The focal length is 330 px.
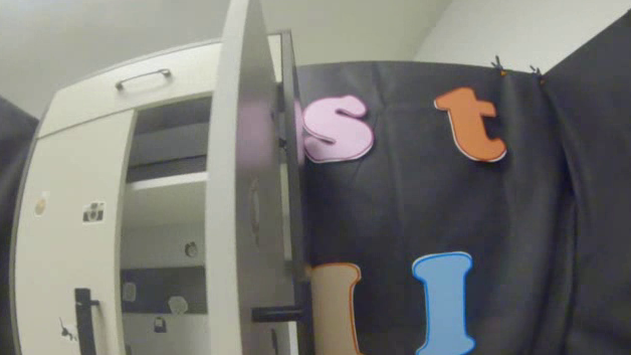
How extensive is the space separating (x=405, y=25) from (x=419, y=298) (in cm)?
186.9

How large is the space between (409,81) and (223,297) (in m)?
0.874

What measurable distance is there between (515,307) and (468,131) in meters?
0.483

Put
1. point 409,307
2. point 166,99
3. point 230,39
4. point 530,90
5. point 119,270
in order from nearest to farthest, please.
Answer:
point 230,39
point 119,270
point 166,99
point 409,307
point 530,90

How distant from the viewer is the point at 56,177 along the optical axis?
1.363ft

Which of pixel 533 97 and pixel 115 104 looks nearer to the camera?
pixel 115 104

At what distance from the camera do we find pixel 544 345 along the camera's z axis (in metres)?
0.500

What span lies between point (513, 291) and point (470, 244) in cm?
15.7

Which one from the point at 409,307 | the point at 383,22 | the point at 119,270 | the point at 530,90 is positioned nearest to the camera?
the point at 119,270

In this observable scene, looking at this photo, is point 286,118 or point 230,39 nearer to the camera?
point 230,39

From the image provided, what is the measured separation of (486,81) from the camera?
0.806 m

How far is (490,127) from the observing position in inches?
29.03

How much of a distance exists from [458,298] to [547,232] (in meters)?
0.273

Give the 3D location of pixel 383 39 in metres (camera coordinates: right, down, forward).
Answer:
(0.436, -1.065, 1.936)

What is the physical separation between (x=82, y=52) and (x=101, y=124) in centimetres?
167.7

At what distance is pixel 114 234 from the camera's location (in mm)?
369

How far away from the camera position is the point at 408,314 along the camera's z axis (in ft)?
1.965

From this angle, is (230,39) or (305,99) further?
(305,99)

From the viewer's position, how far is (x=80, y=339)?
27.6 centimetres

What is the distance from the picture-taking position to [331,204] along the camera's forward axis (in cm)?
72.6

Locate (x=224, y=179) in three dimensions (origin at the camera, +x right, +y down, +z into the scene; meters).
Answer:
(-0.044, 0.000, 0.153)

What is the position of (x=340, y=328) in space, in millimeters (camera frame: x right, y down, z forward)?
(53, 345, 586)

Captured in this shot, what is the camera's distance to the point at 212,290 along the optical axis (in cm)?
12.9
